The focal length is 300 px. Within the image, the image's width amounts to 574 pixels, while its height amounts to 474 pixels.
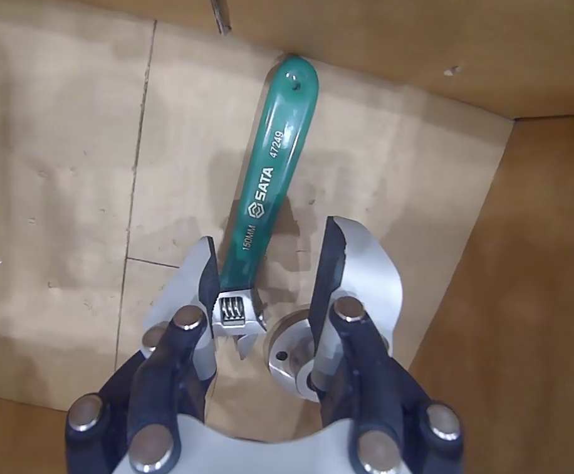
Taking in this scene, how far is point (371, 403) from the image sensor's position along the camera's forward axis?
2.56 inches

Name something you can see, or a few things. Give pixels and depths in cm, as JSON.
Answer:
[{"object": "wrench", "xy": [271, 176], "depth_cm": 13.4}]

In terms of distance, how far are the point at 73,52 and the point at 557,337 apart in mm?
213

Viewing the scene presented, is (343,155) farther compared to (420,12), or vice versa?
(343,155)

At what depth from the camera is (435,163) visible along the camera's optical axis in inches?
5.77

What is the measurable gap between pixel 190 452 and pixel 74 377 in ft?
0.496

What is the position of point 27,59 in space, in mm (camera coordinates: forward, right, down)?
(114, -107, -73)

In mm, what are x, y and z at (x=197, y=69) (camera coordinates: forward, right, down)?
(124, -38, -70)

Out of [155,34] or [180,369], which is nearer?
[180,369]

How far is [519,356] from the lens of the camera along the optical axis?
116 millimetres

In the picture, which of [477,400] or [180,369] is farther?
[477,400]

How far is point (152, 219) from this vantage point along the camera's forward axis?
0.456 feet

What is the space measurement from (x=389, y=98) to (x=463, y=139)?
43mm

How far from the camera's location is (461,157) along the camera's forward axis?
14.8 cm

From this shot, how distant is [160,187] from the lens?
0.444 ft

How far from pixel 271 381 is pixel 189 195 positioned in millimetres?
113

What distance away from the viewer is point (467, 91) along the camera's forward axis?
123 millimetres

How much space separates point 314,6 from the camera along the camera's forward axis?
82mm
